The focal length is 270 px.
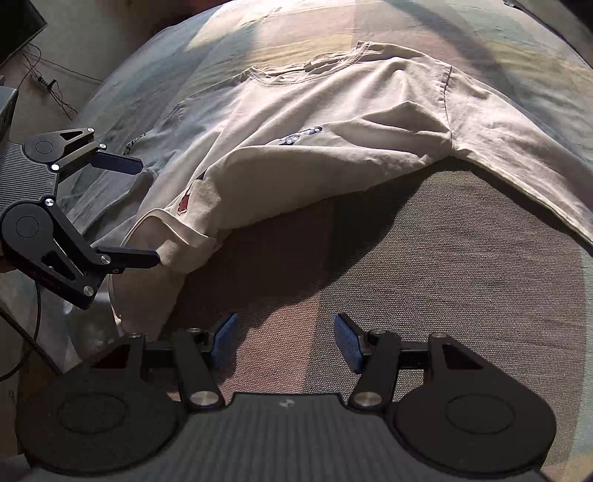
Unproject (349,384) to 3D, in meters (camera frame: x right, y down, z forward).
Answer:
(0.042, 0.088, 0.171)

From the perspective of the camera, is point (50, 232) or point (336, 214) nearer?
point (50, 232)

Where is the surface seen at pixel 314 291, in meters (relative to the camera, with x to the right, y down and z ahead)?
(0.020, 0.027, 0.206)

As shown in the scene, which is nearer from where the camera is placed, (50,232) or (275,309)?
(50,232)

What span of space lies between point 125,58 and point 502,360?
102.67 inches

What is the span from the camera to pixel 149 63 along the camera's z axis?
733 mm

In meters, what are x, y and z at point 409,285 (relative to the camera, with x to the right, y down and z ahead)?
(0.087, 0.022, 0.185)

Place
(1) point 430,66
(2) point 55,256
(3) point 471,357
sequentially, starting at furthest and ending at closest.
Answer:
(1) point 430,66
(2) point 55,256
(3) point 471,357

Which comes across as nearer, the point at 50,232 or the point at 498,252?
the point at 50,232

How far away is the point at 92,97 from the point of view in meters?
0.92

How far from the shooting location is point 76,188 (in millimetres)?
457

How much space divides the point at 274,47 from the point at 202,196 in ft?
1.32

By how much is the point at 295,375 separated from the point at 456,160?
23.2 centimetres

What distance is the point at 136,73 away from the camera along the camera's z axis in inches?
28.69

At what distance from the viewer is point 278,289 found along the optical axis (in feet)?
0.71

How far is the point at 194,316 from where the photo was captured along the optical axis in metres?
0.23

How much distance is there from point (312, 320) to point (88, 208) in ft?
1.45

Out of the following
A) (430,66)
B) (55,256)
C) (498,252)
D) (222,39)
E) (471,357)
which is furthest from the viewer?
(222,39)

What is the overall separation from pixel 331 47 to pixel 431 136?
28.2cm

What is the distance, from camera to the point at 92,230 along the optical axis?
364 mm

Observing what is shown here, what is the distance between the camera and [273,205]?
0.765 feet

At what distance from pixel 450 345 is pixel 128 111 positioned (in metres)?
0.74

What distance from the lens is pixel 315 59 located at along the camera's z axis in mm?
350
